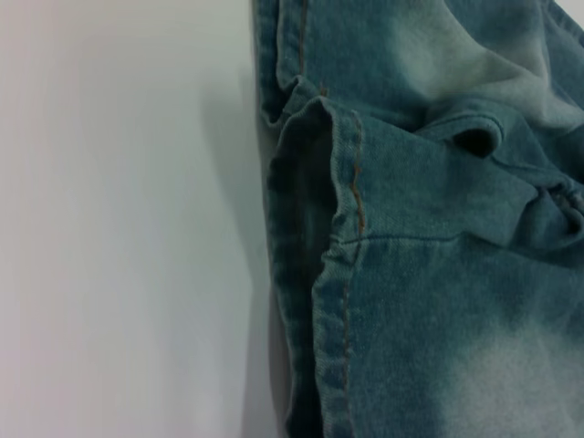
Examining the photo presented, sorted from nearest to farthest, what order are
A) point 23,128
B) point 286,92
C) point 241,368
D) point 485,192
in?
point 23,128
point 241,368
point 286,92
point 485,192

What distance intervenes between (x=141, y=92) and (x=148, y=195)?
37mm

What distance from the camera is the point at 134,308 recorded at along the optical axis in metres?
0.172

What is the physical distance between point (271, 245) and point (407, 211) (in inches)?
2.46

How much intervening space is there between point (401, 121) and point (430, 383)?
0.128m

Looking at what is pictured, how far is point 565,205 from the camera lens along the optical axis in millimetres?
330

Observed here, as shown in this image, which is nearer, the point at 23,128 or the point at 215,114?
the point at 23,128

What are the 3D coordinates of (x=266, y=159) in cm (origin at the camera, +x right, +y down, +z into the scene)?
(-0.8, -2.5, 22.3)

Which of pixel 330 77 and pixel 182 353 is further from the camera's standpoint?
pixel 330 77

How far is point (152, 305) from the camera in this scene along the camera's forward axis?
176mm

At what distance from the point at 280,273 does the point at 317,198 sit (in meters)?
0.035

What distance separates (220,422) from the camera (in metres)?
0.181

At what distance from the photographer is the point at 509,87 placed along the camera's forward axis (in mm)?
314

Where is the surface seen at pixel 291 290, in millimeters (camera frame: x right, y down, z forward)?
(2, 26, 208)

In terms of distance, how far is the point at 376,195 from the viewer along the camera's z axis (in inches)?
8.80

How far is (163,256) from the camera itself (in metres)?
0.182

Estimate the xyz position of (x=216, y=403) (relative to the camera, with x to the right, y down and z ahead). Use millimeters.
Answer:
(-23, 59, 182)

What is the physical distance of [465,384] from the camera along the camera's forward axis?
0.260 m

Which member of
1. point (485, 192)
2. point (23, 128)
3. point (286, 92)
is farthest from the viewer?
point (485, 192)

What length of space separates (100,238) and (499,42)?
301mm

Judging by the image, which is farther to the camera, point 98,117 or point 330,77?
point 330,77

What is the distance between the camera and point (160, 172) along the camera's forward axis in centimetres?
19.0

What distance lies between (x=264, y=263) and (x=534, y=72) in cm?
22.6
